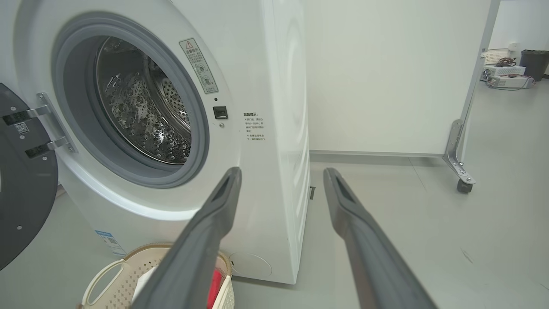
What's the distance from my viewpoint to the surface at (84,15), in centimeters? 30.6
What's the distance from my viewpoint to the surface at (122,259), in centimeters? 49.9
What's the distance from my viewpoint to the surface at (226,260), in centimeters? 46.7
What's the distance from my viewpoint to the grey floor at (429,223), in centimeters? 67.1
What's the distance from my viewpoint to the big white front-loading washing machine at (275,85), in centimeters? 30.0
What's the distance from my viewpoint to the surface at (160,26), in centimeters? 29.6
